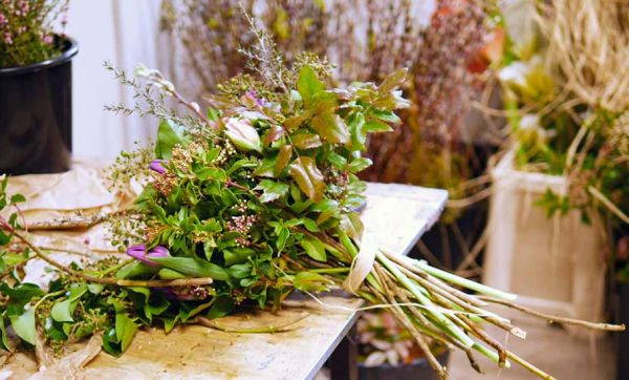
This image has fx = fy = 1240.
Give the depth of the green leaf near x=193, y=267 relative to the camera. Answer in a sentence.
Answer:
Along the camera's viewing axis, the green leaf near x=193, y=267 is 1.43 m out.
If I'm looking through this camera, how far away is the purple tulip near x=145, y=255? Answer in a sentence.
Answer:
From the viewpoint of this photo, the purple tulip near x=145, y=255 is 1.43 m away.
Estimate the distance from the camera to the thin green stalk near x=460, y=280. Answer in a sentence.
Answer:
The thin green stalk near x=460, y=280 has a depth from the camera of 1.52 m.
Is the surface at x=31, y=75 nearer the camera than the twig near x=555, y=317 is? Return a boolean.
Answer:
false
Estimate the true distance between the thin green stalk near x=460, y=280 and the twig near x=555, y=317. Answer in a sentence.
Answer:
Measured in 3D, the distance from the thin green stalk near x=460, y=280 to the twig near x=555, y=317 is 0.12 m.
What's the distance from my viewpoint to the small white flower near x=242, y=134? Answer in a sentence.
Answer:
The small white flower near x=242, y=134 lies at roughly 1.46 m from the camera.
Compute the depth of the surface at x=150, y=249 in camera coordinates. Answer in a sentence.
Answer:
Looking through the camera, the surface at x=150, y=249 is about 1.44 m away.
